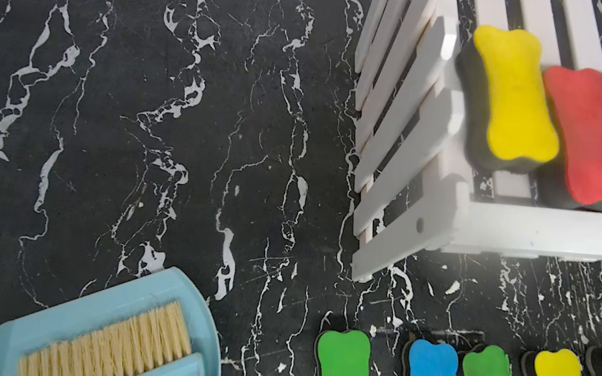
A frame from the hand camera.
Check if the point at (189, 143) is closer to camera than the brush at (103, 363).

nope

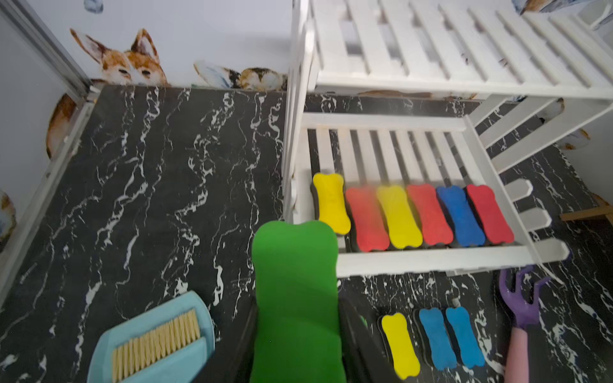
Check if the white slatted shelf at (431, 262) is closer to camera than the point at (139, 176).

yep

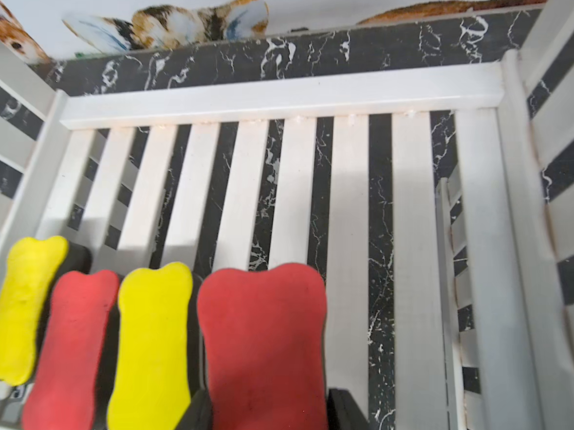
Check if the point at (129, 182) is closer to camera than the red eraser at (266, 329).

nope

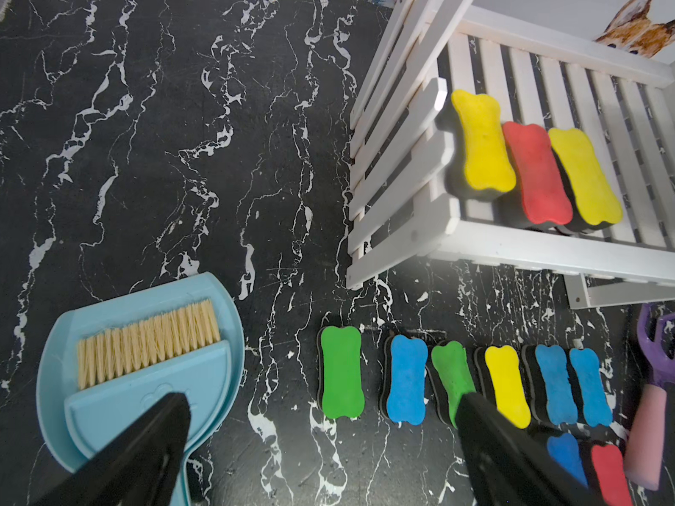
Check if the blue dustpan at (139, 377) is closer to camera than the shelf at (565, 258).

nope

